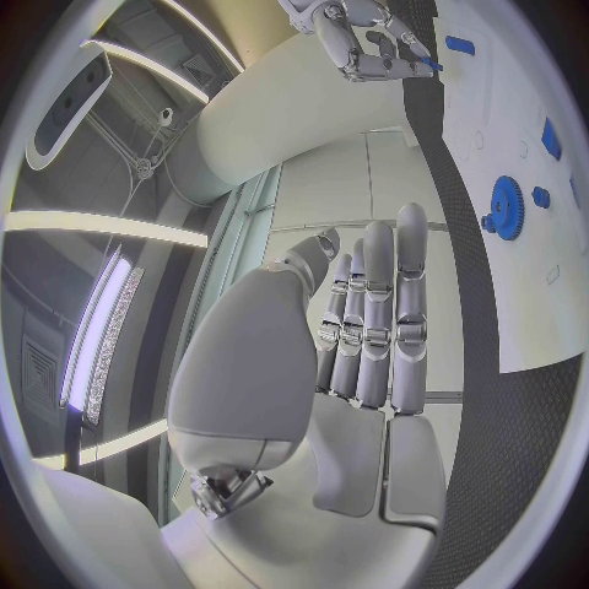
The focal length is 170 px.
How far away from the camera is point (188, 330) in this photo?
1476 millimetres

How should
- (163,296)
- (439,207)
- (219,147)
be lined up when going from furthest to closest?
(163,296)
(219,147)
(439,207)

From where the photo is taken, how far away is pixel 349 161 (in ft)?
4.078

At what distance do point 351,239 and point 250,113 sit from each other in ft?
3.359

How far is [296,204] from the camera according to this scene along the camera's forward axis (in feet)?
4.434

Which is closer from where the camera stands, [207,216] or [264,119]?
[264,119]

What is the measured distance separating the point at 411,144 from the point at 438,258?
2.793 ft

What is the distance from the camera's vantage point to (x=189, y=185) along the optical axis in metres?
1.374

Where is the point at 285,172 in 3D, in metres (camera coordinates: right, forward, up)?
(-0.122, 1.540, 1.026)

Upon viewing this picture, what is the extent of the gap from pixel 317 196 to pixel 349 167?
361 millimetres

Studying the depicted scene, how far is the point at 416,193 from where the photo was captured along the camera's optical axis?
942 mm

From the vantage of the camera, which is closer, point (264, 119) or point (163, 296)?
point (264, 119)

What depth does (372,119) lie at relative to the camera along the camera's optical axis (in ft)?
2.675

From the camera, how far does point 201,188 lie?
56.40 inches

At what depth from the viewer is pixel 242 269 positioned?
1771 mm

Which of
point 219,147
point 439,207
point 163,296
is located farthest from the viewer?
point 163,296

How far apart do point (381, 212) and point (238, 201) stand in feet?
5.307

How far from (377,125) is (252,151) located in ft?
3.175

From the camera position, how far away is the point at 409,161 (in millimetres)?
1010

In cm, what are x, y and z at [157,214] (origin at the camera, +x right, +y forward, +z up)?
(-145.8, 130.9, 69.3)

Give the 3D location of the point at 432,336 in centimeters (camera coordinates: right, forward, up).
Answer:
(77.8, 76.4, -18.4)

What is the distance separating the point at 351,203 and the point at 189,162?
1.496 metres
